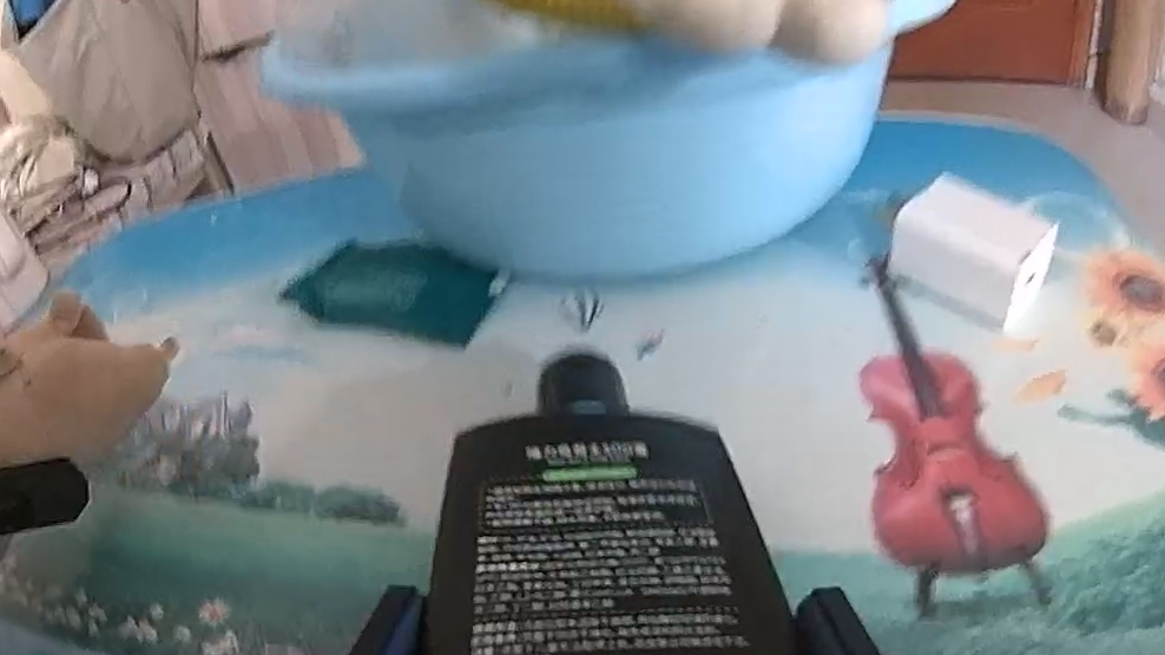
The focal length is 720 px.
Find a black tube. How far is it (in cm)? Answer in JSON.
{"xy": [599, 555], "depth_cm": 10.2}
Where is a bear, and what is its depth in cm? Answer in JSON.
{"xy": [59, 378], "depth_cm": 15.6}
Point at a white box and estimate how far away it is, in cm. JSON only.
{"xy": [973, 242], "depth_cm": 19.3}
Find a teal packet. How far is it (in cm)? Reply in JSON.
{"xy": [389, 289], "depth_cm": 24.4}
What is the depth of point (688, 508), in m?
0.110
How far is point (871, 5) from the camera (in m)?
0.104
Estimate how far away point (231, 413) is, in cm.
22.4
